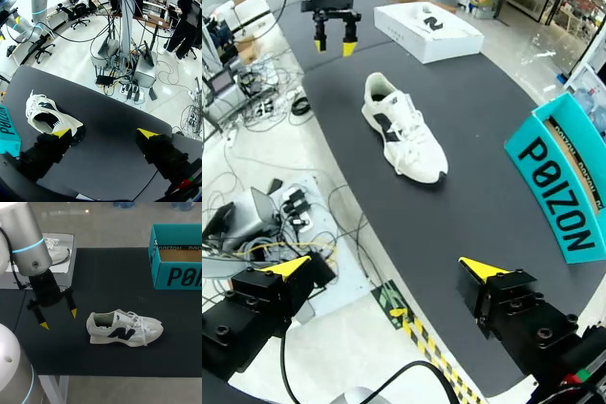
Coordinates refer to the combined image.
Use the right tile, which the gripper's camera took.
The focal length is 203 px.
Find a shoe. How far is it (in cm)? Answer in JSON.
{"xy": [404, 134], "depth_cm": 41.2}
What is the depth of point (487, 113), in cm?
51.9
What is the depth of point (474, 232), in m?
0.417
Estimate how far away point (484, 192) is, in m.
0.445
